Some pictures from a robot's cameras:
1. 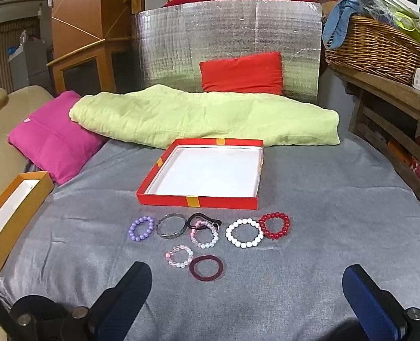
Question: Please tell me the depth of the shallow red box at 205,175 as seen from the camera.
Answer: around 22.1 inches

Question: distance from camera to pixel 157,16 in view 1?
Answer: around 40.4 inches

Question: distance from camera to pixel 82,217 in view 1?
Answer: around 19.1 inches

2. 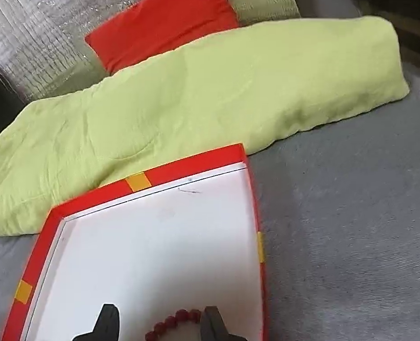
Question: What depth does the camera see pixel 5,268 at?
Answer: around 12.8 inches

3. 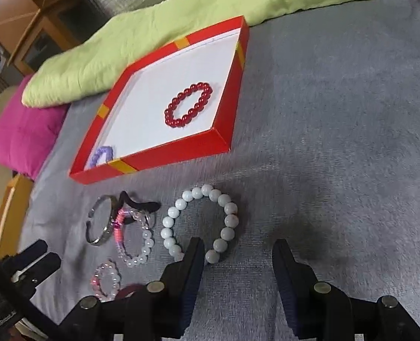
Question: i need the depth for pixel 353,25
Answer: around 9.0 inches

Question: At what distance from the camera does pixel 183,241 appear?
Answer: around 6.8 inches

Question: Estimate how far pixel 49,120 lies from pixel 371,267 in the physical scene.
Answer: around 30.1 inches

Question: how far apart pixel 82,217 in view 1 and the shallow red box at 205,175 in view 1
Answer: around 12.6 inches

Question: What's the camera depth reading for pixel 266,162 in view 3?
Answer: around 6.9 inches

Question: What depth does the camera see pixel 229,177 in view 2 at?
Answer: around 11.0 inches

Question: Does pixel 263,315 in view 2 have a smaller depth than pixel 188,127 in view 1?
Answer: yep

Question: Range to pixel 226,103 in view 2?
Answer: around 12.1 inches

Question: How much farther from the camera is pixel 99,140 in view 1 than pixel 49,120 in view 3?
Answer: 8.3 inches

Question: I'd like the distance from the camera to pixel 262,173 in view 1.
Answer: around 21.7 inches

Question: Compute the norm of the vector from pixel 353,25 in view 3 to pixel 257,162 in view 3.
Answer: around 10.3 inches

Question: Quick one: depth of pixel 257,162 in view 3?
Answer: around 7.1 inches

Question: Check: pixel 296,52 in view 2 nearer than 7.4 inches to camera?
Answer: nope

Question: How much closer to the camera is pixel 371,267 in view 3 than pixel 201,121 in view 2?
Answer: 8.4 inches

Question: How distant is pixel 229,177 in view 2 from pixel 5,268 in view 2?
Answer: around 14.5 inches

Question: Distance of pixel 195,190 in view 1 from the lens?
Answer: around 20.3 inches

